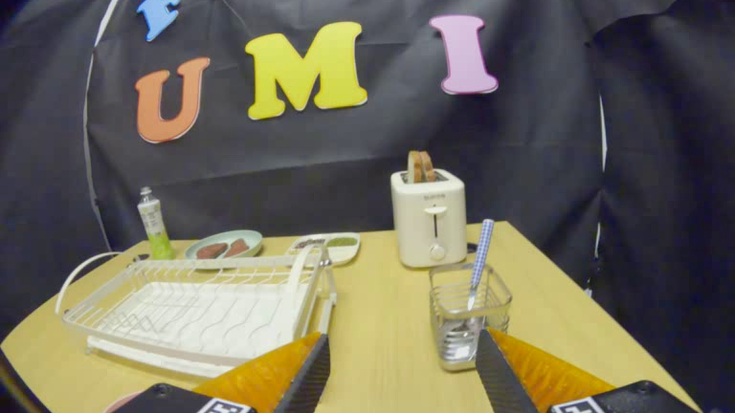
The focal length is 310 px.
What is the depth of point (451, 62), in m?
0.747
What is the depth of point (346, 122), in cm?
78.2
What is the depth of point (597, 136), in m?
0.787
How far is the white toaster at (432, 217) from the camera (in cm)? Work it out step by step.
Actual span ~ 12.1 cm
Edges: (394, 220), (465, 215)
Apparent span = sqrt((465 - 394)**2 + (220 - 215)**2) = 71 px
Distance = focal length * actual span / apparent span = 310 * 12.1 / 71 = 52.8 cm
